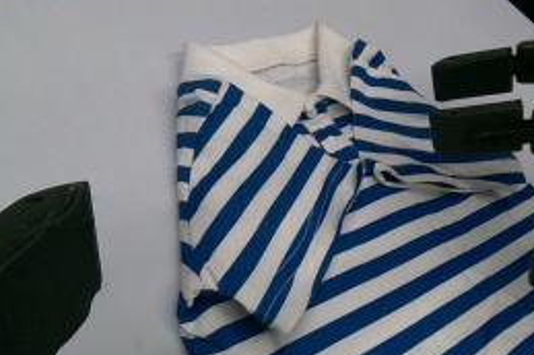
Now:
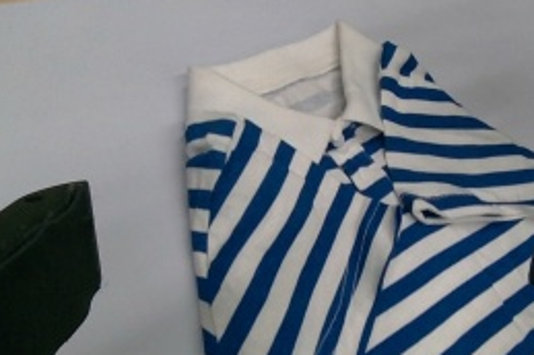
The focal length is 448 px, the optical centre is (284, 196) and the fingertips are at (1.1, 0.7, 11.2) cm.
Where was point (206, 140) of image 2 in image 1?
[195, 94]
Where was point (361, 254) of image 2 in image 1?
[326, 201]
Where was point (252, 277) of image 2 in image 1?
[227, 201]
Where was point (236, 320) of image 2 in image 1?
[210, 232]
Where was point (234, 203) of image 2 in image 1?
[215, 145]
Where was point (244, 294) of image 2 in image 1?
[219, 212]
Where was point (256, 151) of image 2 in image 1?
[238, 107]
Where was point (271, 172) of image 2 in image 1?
[249, 124]
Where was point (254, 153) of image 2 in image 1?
[236, 108]
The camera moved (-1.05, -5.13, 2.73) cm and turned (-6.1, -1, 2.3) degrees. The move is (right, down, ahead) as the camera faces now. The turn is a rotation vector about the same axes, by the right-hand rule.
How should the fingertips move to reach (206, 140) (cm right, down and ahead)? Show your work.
Match in image 1: (195, 94)
Lens distortion: small
Without the rotation = (195, 94) rotated by (6.1, 1, -2.3) degrees = (195, 47)
Shift in y = 47 - 140 = -93 px
Pixels from centre = 47 - 196 = -149 px
Depth = (focal length × move down - pixels from centre × move ahead) / shift = (448 × (-5.13) - (-149) × 2.73) / (-93) = (-2298.24 - (-406.77)) / (-93) = -1891.47 / (-93) = 20.3 cm
Right of the camera = (x - centre x) × depth / focal length = (206 - 284) × 20.3 / 448 = -3.5 cm
Down from the camera = (y - centre y) × depth / focal length = (140 - 196) × 20.3 / 448 = -2.5 cm
Offset = (right, down, depth) - fingertips = (-3.5, -2.5, 20.3) - (1.1, 0.7, 11.2) = (-4.6, -3.2, 9.1) cm
Between the fingers? no
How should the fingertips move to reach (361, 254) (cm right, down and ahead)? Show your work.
Match in image 1: (326, 201)
Lens distortion: small
Without the rotation = (326, 201) rotated by (6.1, 1, -2.3) degrees = (333, 151)
Shift in y = 151 - 254 = -103 px
Pixels from centre = 151 - 196 = -45 px
Depth = (focal length × move down - pixels from centre × move ahead) / shift = (448 × (-5.13) - (-45) × 2.73) / (-103) = (-2298.24 - (-122.85)) / (-103) = -2175.39 / (-103) = 21.1 cm
Right of the camera = (x - centre x) × depth / focal length = (361 - 284) × 21.1 / 448 = 3.6 cm
Down from the camera = (y - centre y) × depth / focal length = (254 - 196) × 21.1 / 448 = 2.7 cm
Offset = (right, down, depth) - fingertips = (3.6, 2.7, 21.1) - (1.1, 0.7, 11.2) = (2.5, 2.0, 9.9) cm
Between the fingers? no
